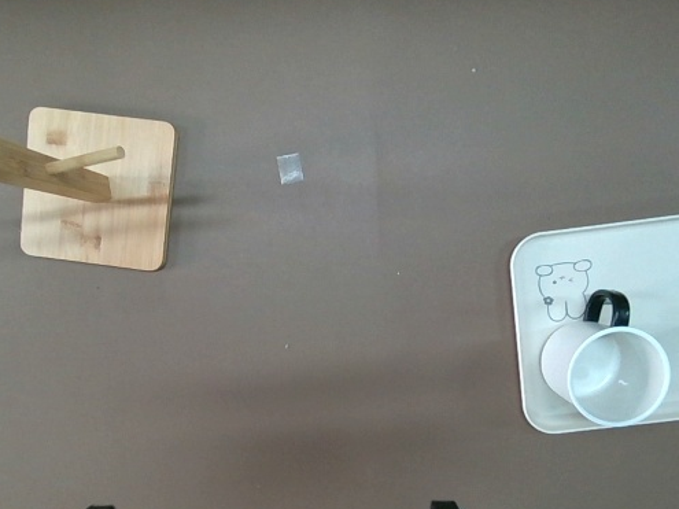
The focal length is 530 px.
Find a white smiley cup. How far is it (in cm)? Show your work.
Position in the image: (609, 369)
Edge pixels: (570, 324), (654, 410)
Size in the image = √((654 − 570)² + (410 − 324)²) = 120 px
Real size ≈ 12.2 cm
Depth = focal length × real size / size in the image = 530 × 12.2 / 120 = 53.9 cm
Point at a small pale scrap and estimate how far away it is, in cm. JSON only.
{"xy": [288, 163], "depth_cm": 56.4}
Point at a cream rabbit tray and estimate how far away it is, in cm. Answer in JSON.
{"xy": [676, 264], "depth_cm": 55.7}
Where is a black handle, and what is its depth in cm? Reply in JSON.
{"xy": [600, 298], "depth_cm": 54.7}
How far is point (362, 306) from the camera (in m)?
0.576
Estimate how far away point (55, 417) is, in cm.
60.3
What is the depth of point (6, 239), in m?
0.585
